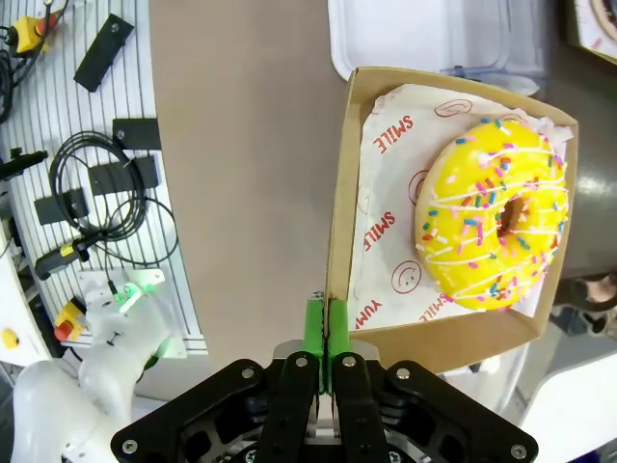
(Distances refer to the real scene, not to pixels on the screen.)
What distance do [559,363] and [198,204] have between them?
0.85m

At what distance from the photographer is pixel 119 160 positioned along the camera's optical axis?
58.8 centimetres

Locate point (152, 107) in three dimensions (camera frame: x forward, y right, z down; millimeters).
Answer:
(568, -286, -240)

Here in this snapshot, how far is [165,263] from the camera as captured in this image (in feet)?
2.26

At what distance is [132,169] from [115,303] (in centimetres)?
28.6

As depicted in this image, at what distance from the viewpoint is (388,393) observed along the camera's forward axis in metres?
0.10

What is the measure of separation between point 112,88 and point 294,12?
392 millimetres

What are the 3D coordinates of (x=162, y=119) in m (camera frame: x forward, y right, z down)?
(0.441, -0.204, -0.167)

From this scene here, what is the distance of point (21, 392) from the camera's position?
0.34 metres

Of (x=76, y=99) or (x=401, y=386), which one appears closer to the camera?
(x=401, y=386)

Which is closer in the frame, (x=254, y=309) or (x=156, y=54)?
(x=156, y=54)

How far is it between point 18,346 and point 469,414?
3.595 feet

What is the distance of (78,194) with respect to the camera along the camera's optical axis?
0.62 meters

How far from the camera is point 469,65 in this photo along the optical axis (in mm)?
401

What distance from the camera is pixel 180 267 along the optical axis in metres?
0.69

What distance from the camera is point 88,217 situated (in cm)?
64.5

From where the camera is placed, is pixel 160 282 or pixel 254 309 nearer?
pixel 254 309
